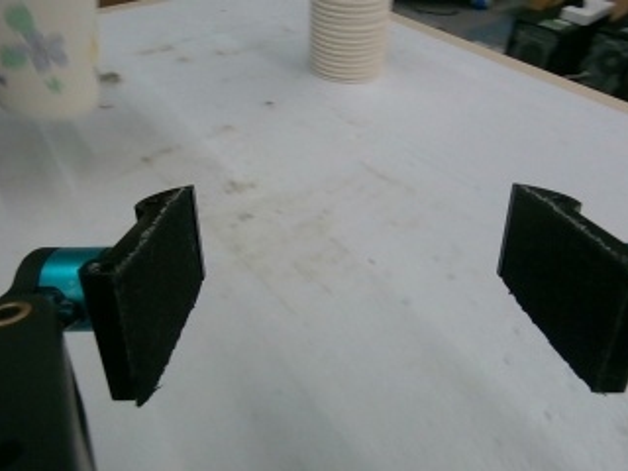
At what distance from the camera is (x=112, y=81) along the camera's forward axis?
1.289 feet

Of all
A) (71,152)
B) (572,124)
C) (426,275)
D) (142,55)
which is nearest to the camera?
(426,275)

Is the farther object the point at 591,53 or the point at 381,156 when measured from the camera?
the point at 591,53

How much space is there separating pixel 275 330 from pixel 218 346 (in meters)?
0.028

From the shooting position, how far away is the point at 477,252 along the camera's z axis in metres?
0.251

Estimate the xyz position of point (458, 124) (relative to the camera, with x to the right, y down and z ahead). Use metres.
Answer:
(0.120, -0.092, 0.352)

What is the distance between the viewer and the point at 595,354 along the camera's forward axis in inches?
3.10

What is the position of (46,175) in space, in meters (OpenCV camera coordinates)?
(-0.183, -0.041, 0.292)

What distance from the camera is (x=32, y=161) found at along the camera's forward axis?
30.4cm

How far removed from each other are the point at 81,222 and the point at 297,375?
0.167 meters

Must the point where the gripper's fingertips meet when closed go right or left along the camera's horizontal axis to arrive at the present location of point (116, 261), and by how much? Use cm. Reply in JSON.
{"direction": "left", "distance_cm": 4.3}

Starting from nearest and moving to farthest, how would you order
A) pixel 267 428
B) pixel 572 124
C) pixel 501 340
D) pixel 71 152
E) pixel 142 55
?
pixel 267 428 → pixel 501 340 → pixel 71 152 → pixel 572 124 → pixel 142 55

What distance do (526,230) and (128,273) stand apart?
8.7cm

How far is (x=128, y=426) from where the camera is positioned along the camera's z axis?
17.6cm

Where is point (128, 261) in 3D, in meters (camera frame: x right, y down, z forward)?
(-0.032, 0.005, 0.074)

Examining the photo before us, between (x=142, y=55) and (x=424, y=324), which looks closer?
(x=424, y=324)

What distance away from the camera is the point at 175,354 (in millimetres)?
200

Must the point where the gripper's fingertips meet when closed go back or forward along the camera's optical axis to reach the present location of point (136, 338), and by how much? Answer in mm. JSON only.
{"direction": "back", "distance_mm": 37}

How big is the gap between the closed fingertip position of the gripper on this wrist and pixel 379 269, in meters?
0.130

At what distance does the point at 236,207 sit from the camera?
274 mm

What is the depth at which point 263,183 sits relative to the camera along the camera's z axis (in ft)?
0.956

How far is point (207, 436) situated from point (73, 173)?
21.2 cm

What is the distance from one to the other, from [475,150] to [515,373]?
0.186 metres

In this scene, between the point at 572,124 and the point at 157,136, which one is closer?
the point at 157,136

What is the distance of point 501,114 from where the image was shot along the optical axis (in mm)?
366

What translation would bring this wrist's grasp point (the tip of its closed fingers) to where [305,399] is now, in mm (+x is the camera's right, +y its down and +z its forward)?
(-14, 65, 74)

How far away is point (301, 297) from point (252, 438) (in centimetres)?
7.4
